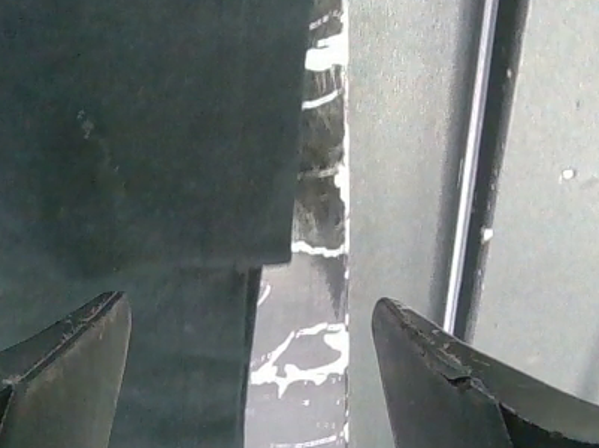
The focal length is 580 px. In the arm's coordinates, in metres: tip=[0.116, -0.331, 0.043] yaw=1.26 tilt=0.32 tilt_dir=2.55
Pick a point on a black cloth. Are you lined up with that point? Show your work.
Black cloth: at (42, 70)
Spot straight below the gripper: (244, 249)
Error right in the image ≈ -0.049 m
Error up in the image ≈ 0.054 m
Image right, in the arm's axes = (cos(yaw), sin(yaw)) = (cos(1.26), sin(1.26)) = (0.306, 0.952)
Image up, in the arm's axes = (-sin(yaw), cos(yaw)) = (-0.952, 0.306)
Move = error right * image right + error up * image up = -0.049 * (0.306, 0.952) + 0.054 * (-0.952, 0.306) = (-0.066, -0.030) m
Target = tip + move = (0.116, -0.331) + (-0.066, -0.030) = (0.050, -0.361) m
Distance to move = sqrt((-0.066)^2 + (-0.030)^2) = 0.072 m
Lined up (within 0.02 m)? 0.072 >= 0.02, so no
